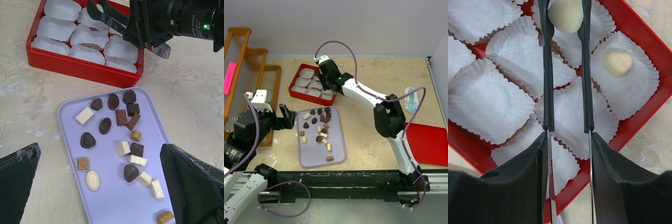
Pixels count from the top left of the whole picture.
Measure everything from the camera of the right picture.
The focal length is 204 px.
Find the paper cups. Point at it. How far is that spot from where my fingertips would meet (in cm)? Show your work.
Where the fingertips would meet: at (569, 136), depth ≈ 15.0 cm
Paper cups: at (485, 100), depth ≈ 22.4 cm
Ahead = object depth - fingertip depth = 22.4 - 15.0 = 7.4 cm
Right of the fingertips ≈ -9.5 cm
Down from the fingertips ≈ -3.2 cm
Total distance = √(ahead² + right² + down²) = √(7.4² + (-9.5)² + (-3.2)²) = 12.5 cm
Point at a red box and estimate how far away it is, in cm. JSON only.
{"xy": [671, 70], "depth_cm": 20.5}
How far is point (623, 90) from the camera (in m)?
0.239
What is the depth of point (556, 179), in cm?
22.4
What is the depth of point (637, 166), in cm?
8.5
